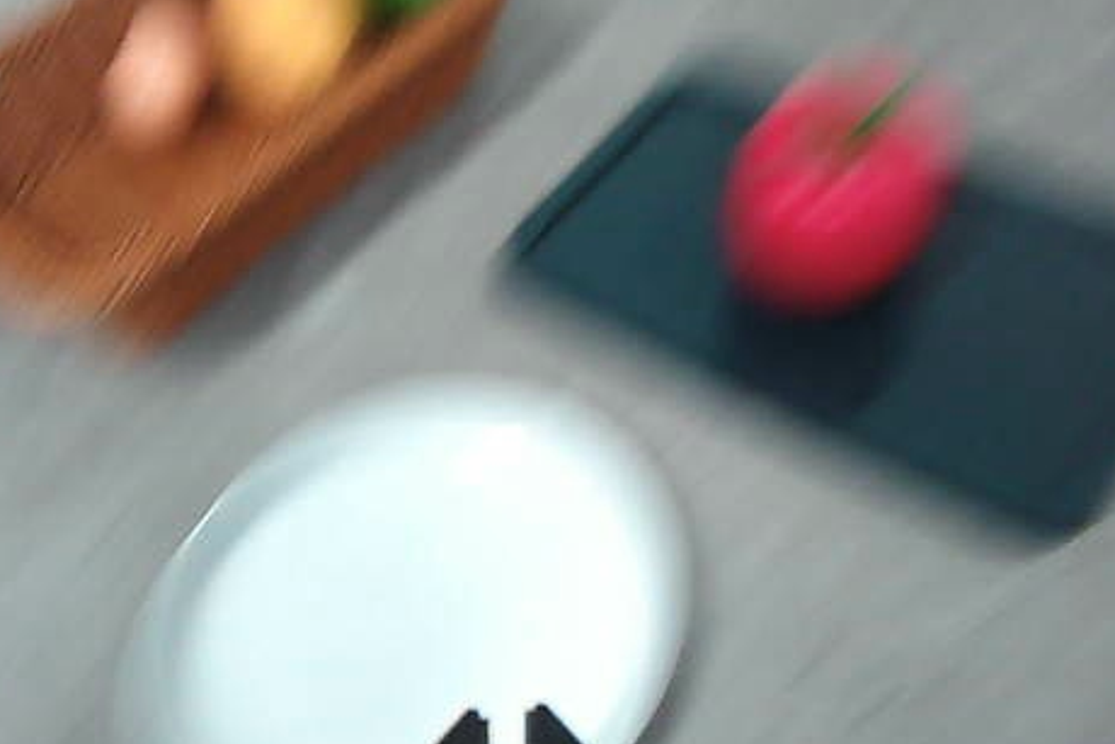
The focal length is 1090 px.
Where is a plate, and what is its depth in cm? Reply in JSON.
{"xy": [410, 604], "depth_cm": 39.8}
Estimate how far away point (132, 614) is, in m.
0.42
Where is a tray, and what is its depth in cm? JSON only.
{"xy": [1019, 364], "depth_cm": 42.3}
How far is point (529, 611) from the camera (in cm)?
39.0
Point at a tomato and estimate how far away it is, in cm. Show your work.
Pixel: (832, 182)
Edge pixels: (743, 141), (929, 234)
Apparent size = √((929 - 743)² + (234 - 141)²) = 208 px
True size ≈ 7.9 cm
Distance = focal length · true size / apparent size = 1090 · 7.9 / 208 = 41.4 cm
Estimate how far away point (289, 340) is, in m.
0.49
